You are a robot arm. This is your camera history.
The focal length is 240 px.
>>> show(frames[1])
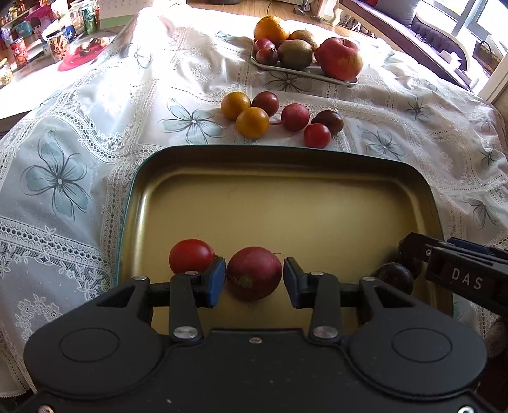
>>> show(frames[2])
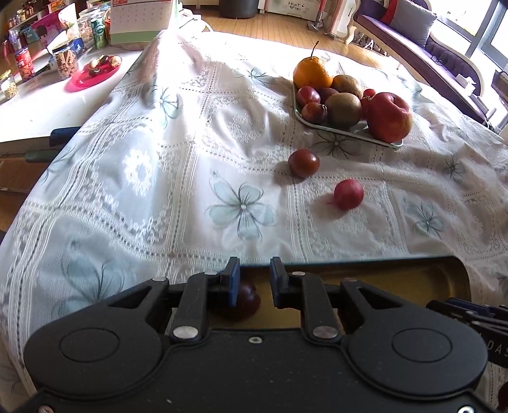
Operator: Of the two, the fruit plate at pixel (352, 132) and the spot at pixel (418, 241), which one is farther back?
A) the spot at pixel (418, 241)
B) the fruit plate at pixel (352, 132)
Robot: B) the fruit plate at pixel (352, 132)
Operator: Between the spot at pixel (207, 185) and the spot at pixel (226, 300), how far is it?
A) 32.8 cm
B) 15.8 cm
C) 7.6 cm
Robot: B) 15.8 cm
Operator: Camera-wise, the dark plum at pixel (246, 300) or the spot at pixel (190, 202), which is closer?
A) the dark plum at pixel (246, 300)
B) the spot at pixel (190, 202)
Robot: A) the dark plum at pixel (246, 300)
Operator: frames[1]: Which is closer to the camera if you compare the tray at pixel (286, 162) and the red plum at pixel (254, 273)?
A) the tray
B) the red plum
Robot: B) the red plum
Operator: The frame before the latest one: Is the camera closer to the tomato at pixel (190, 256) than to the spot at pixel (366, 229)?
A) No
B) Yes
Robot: B) Yes
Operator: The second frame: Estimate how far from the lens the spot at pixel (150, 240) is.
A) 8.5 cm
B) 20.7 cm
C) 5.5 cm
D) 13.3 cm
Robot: B) 20.7 cm
